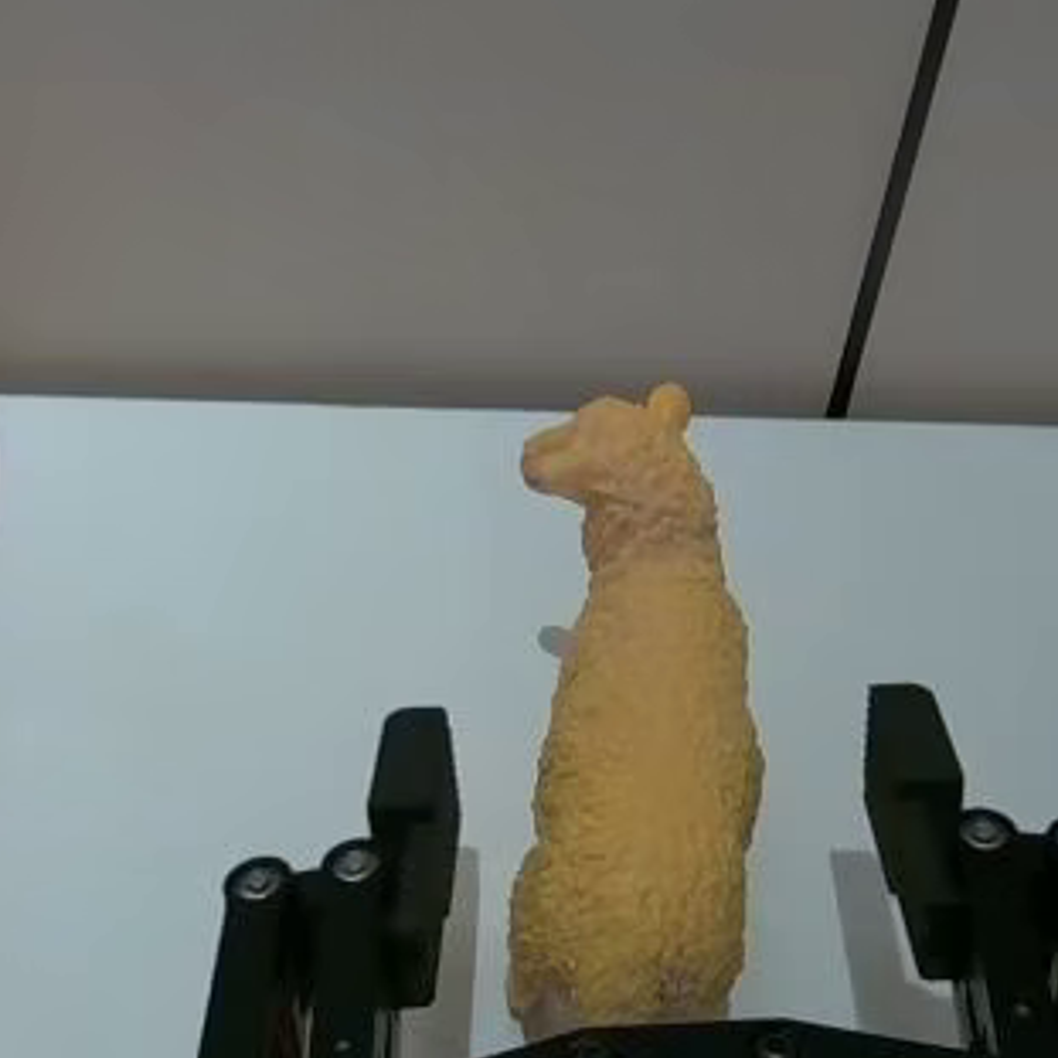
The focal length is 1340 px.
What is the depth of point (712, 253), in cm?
28.5
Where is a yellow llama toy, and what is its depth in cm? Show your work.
Position in the image: (644, 702)
Endpoints: (552, 709), (753, 715)
Apparent span = √((753 − 552)² + (715 − 709)²) = 201 px
Physical span ≈ 2.6 cm
Depth = focal length × physical span / apparent span = 1340 × 2.6 / 201 = 17.3 cm
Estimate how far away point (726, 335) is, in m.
0.299
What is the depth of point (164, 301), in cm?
28.0
